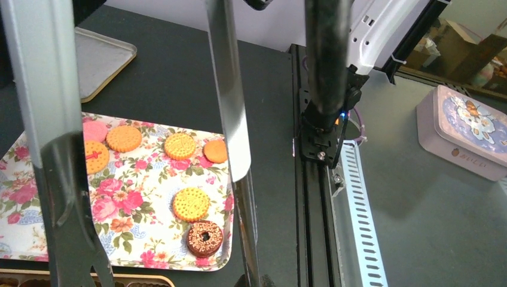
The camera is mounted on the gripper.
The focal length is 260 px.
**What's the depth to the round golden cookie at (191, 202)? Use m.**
0.345m

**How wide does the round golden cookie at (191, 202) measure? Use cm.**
4.8cm

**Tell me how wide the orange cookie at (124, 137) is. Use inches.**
1.9in

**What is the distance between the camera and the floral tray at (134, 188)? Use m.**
0.350m

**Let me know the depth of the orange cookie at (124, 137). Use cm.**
38.5cm

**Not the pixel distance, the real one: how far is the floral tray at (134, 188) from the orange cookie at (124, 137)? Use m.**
0.084m

